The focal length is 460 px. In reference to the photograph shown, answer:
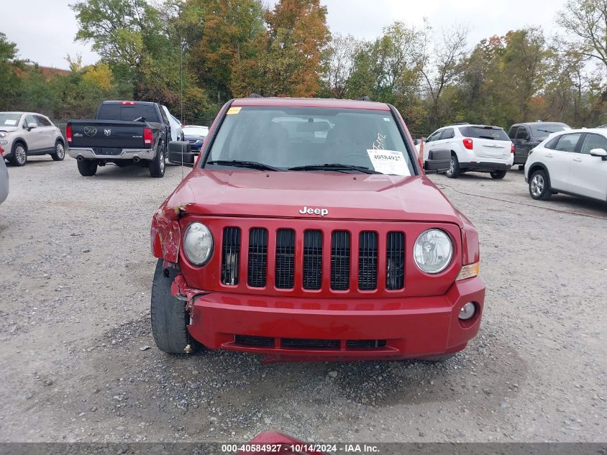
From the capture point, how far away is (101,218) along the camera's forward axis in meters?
7.41

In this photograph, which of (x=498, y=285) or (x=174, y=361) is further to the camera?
(x=498, y=285)

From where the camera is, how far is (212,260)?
2.45 metres

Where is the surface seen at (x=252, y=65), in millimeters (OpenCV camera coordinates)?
(-4043, -12959, 37003)

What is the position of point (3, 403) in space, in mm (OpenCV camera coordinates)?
(-1735, 1018, 2683)

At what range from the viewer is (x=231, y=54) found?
4035cm

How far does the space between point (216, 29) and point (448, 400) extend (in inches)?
1656

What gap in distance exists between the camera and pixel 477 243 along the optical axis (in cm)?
267

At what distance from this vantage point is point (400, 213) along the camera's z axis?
2.47 meters

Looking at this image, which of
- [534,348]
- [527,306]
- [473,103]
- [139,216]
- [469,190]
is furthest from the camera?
[473,103]

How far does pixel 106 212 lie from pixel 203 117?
90.6ft

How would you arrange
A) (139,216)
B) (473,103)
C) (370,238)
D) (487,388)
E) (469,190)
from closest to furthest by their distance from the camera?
(370,238) < (487,388) < (139,216) < (469,190) < (473,103)

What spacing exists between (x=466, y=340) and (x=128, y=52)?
148ft

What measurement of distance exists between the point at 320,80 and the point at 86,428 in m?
41.4

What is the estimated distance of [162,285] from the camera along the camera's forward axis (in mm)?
2825

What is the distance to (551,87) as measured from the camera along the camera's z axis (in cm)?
3064

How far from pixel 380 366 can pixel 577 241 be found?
205 inches

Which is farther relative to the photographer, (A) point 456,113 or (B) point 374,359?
(A) point 456,113

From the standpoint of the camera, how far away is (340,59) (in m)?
42.2

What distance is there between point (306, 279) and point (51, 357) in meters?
2.02

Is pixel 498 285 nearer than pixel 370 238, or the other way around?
pixel 370 238

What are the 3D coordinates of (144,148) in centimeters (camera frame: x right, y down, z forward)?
(-390, -194, 1140)

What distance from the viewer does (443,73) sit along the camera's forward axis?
36211 mm
